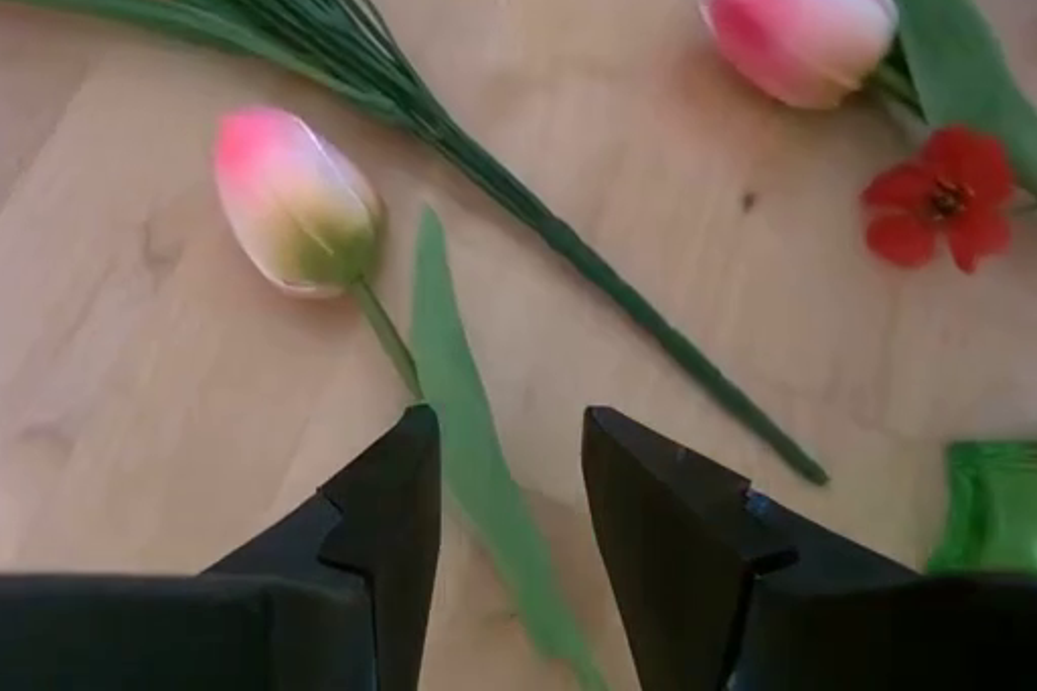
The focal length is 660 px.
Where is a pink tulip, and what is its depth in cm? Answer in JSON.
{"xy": [298, 201], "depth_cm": 14.1}
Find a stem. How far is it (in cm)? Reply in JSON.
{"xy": [375, 315], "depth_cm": 15.9}
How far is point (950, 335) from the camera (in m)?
0.16
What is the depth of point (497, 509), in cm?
14.7
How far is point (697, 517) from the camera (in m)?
0.07
